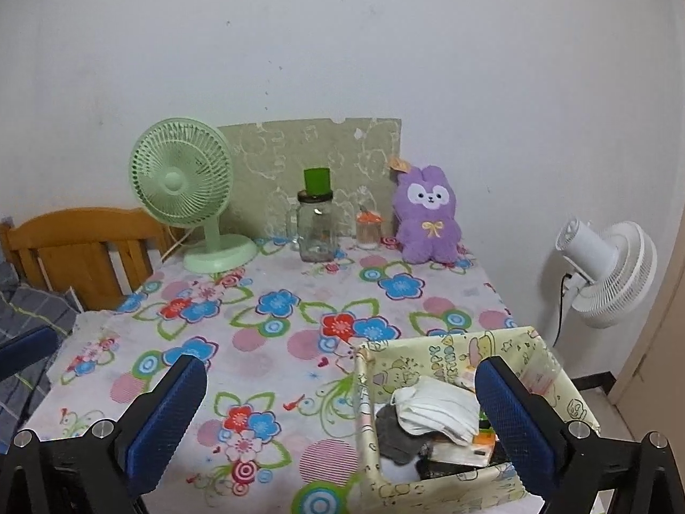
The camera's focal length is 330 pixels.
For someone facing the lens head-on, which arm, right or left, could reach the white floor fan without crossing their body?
left
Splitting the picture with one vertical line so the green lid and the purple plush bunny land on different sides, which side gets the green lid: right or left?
left
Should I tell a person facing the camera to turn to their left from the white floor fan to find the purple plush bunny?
no
